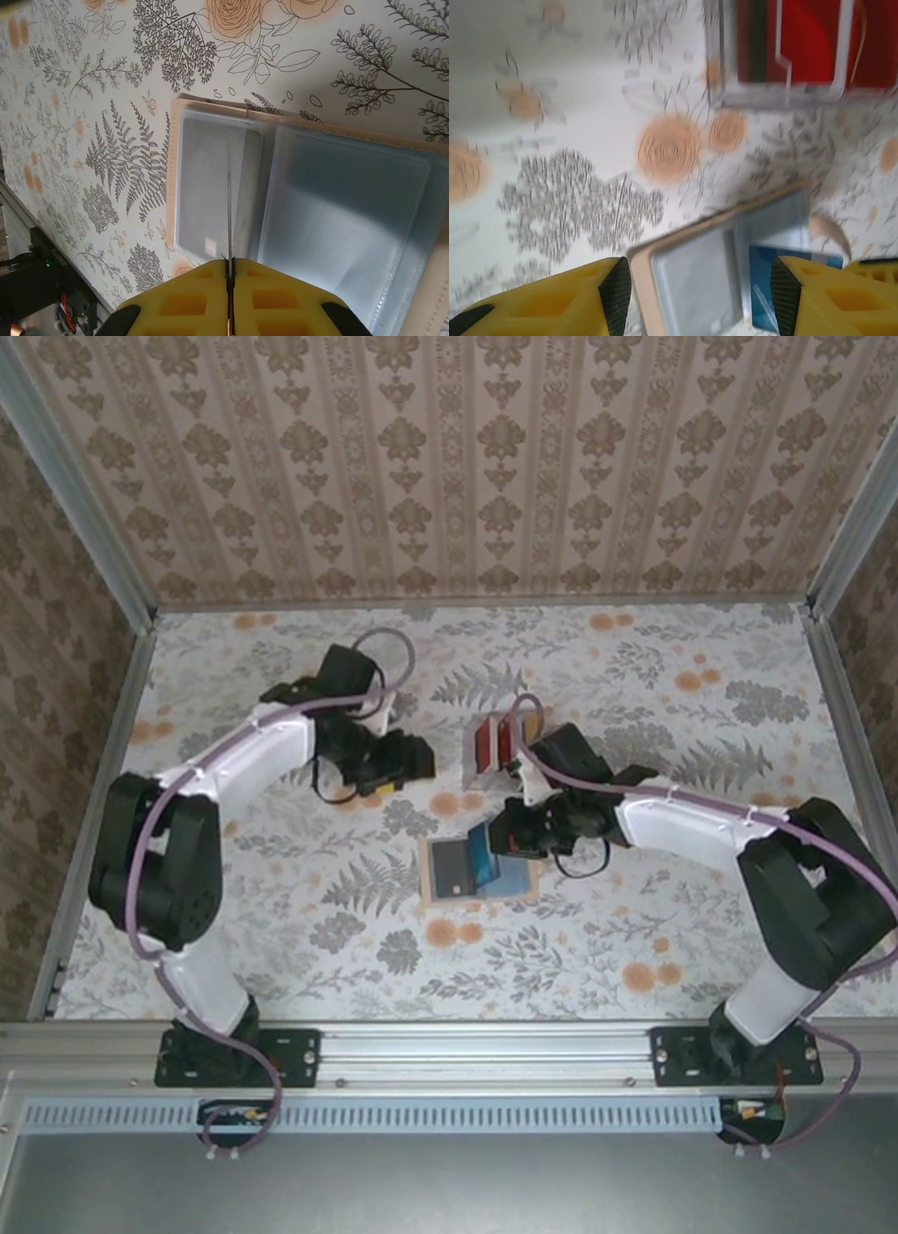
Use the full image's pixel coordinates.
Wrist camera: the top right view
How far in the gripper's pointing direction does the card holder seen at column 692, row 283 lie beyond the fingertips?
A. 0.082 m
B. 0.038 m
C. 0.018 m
A. 0.082 m
